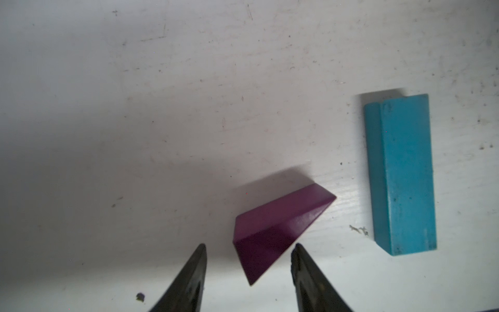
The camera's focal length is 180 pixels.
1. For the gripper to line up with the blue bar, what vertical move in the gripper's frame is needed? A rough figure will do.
up: 3 cm
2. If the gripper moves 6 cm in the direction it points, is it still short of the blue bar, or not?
no
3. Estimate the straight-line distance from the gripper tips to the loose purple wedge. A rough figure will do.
2 cm
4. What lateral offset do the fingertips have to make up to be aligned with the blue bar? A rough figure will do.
right: 9 cm
